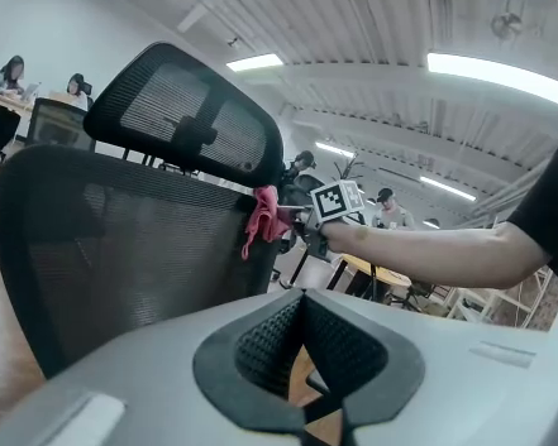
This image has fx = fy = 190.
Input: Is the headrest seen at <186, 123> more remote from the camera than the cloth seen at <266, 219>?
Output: No.
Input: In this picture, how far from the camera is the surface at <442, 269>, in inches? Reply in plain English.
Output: Along the camera's viewing axis, the surface at <442, 269> is 10.0 in out.
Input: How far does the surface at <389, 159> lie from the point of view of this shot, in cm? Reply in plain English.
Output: From where the picture was taken, the surface at <389, 159> is about 384.1 cm away.
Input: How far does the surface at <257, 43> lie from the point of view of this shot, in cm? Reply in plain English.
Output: From where the picture was taken, the surface at <257, 43> is about 229.7 cm away.
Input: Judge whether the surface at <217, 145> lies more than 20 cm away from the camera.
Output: Yes.
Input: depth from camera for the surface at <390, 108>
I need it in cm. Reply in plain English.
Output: Looking through the camera, the surface at <390, 108> is about 235.5 cm away.
